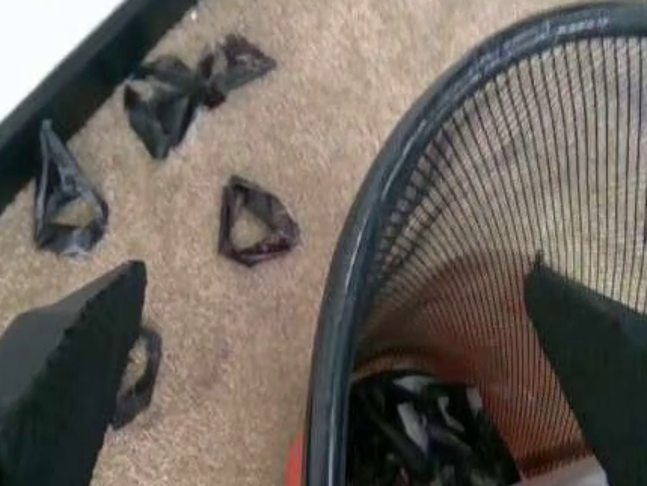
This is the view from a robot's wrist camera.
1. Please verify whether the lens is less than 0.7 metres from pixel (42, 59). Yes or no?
yes
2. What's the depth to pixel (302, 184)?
about 0.412 metres
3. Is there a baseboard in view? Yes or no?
yes
